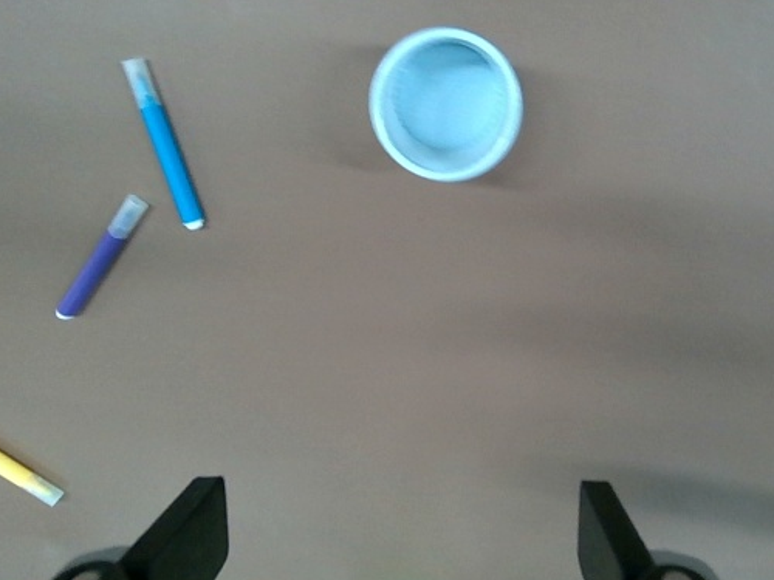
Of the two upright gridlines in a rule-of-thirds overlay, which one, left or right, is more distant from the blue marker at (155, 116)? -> Right
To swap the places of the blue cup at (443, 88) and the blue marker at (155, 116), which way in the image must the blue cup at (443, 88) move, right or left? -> Left
